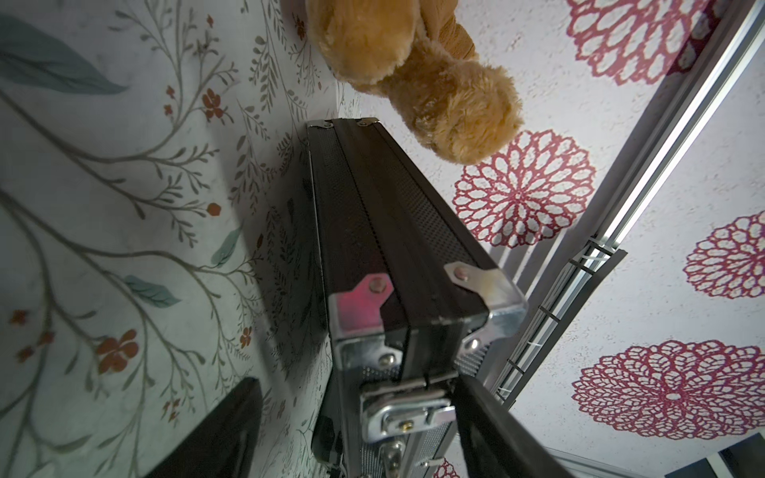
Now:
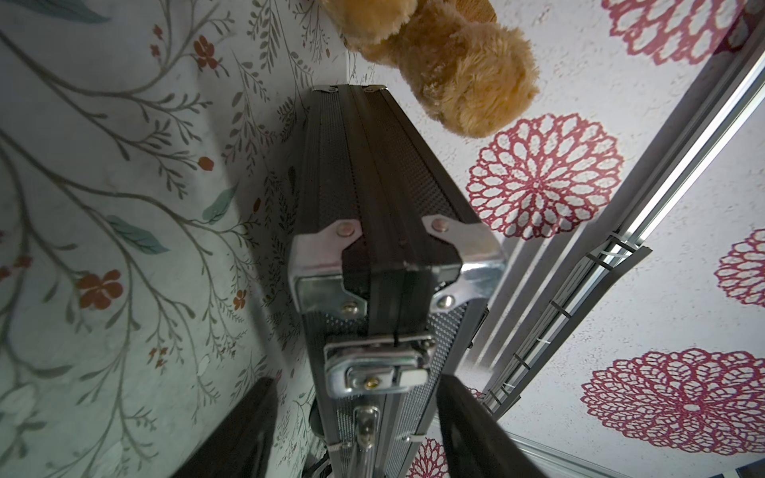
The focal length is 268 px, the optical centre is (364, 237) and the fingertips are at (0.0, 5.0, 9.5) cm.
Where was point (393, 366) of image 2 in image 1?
[426, 407]
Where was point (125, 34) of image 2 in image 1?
[141, 99]
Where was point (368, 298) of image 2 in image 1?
[405, 350]
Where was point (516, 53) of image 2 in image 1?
[501, 89]
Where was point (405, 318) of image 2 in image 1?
[436, 362]
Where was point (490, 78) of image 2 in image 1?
[479, 112]
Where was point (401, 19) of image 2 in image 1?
[396, 63]
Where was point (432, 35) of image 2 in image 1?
[421, 71]
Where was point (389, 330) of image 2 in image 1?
[420, 373]
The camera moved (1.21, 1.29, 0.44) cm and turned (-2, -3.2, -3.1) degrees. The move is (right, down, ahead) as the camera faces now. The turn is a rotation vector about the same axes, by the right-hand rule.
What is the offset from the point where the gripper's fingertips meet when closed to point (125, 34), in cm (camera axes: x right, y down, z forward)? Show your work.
Same point in image 1: (141, 99)
Lens distortion: small
With the camera's turn undone = (141, 99) rotated by (2, 3.2, 3.1) degrees = (169, 82)
Parallax in y = 82 − 34 = 48 px
Pixels from centre = 82 − 237 = -155 px
Depth = (focal length × move down − pixels from centre × move ahead) ÷ parallax = (268 × 1.29 − (-155) × 0.44) ÷ 48 = (345.72 − (-68.2)) ÷ 48 = 413.92 ÷ 48 = 8.6 cm
Right of the camera ≈ -7.7 cm
Down from the camera ≈ -6.2 cm
From the fingertips = (right, down, depth) − fingertips = (-7.7, -6.2, 8.6) − (0.0, 5.0, 9.5) = (-7.7, -11.2, -0.9) cm
Would the fingertips close on that exact spot? no
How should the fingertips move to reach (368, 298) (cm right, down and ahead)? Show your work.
Same point in image 1: (405, 350)
Lens distortion: small, but non-square pixels can throw off triangulation
Estimated depth ≈ 7.6 cm
Right of the camera = (x − centre x) × depth ÷ focal length = (368 − 364) × 7.6 ÷ 268 = 0.1 cm
Down from the camera = (y − centre y) × depth ÷ focal length = (298 − 237) × 7.6 ÷ 268 = 1.7 cm
From the fingertips = (right, down, depth) − fingertips = (0.1, 1.7, 7.6) − (0.0, 5.0, 9.5) = (0.1, -3.3, -1.9) cm
Would the fingertips close on that exact spot? no
